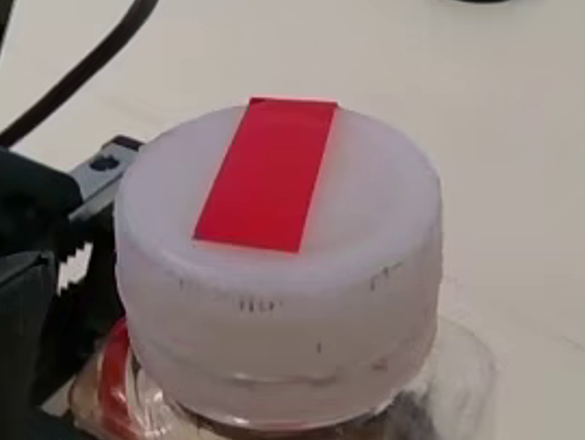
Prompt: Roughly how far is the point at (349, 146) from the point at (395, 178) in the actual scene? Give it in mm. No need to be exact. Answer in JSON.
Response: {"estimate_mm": 8}

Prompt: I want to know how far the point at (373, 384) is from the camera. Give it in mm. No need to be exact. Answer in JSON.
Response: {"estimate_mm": 102}

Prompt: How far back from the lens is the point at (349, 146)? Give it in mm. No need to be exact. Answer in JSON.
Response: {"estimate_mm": 106}

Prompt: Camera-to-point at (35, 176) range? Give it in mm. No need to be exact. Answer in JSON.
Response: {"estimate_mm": 166}

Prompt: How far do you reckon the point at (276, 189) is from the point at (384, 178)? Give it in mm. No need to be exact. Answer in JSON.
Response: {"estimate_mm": 13}

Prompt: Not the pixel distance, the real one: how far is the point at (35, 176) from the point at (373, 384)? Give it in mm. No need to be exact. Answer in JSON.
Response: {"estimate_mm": 92}

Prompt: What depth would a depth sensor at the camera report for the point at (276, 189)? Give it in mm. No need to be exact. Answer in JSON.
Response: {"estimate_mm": 99}

